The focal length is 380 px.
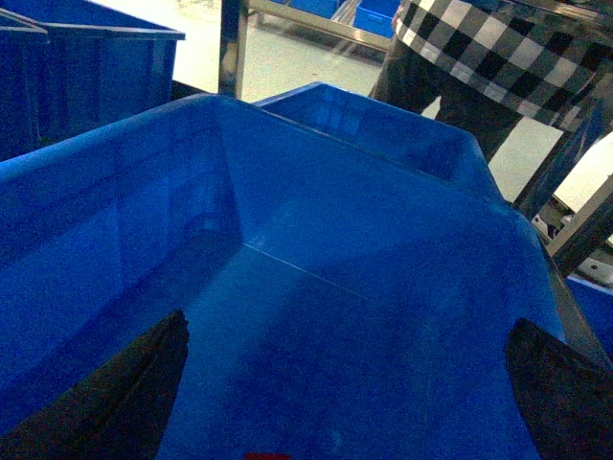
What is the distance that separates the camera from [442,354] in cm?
38.1

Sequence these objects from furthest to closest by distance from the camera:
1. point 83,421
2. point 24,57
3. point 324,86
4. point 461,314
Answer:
point 324,86 → point 24,57 → point 461,314 → point 83,421

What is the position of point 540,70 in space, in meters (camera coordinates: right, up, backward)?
(0.453, 0.335, -0.755)

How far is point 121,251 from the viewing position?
1.086 ft

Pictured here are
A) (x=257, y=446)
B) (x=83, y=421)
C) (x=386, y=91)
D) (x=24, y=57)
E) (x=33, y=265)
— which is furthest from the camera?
(x=386, y=91)

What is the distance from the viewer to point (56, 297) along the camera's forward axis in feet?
0.907

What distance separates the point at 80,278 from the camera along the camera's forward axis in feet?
0.967

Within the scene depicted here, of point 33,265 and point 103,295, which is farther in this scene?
point 103,295

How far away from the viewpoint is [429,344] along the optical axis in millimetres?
404

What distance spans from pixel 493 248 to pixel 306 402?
0.216m

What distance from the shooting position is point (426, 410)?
344mm

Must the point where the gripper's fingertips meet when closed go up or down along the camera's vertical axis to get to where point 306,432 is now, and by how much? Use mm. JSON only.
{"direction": "down", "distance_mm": 132}

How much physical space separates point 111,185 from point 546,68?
824 mm

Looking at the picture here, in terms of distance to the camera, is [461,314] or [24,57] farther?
[24,57]

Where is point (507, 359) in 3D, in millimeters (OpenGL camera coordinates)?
(51, -32, -101)

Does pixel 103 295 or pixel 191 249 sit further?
pixel 191 249

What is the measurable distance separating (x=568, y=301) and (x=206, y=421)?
0.498m

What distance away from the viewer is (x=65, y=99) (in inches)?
23.44

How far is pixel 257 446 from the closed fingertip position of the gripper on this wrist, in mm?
236

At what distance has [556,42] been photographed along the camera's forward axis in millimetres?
744

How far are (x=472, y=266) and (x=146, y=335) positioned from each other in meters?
0.340

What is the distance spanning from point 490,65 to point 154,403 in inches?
35.67

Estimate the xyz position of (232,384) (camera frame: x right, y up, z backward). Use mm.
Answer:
(-67, -123, -323)

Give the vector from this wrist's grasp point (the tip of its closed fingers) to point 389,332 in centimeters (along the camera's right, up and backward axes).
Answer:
(7.3, -7.7, -30.8)

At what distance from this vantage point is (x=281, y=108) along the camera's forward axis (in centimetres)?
58.2

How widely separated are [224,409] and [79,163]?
210mm

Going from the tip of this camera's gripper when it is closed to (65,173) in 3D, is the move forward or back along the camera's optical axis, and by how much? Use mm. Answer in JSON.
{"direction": "forward", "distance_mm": 140}
